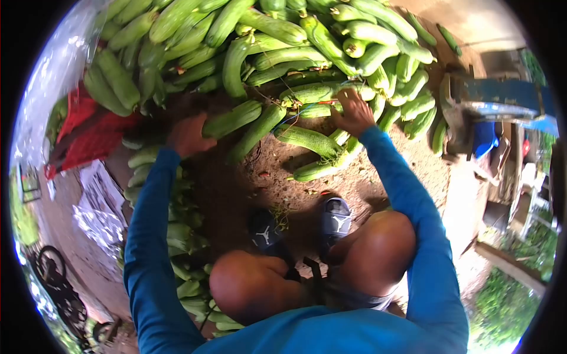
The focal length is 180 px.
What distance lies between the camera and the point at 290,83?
1.555 ft

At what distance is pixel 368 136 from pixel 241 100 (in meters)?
0.371

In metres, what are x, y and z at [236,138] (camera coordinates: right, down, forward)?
(-0.155, -0.140, 0.523)

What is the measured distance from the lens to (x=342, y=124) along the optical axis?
0.390m

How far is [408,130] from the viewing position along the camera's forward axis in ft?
1.783

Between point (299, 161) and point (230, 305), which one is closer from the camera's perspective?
point (230, 305)

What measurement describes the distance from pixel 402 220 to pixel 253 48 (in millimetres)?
516

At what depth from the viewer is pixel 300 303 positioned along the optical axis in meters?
0.337

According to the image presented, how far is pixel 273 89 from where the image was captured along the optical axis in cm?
51.4

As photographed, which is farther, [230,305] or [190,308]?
[190,308]

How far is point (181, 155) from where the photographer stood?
371 mm

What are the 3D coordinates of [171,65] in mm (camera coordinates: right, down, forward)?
(-342, -352, 362)

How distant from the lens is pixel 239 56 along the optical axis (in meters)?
0.359

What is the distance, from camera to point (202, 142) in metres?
0.386

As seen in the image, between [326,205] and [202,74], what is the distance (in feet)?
1.973

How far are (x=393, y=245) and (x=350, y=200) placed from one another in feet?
1.400

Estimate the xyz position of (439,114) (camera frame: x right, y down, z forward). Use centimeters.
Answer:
(68.4, -31.8, 55.1)

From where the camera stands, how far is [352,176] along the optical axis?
0.640 m

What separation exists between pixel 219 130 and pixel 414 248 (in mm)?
509

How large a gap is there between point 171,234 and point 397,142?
2.872 ft
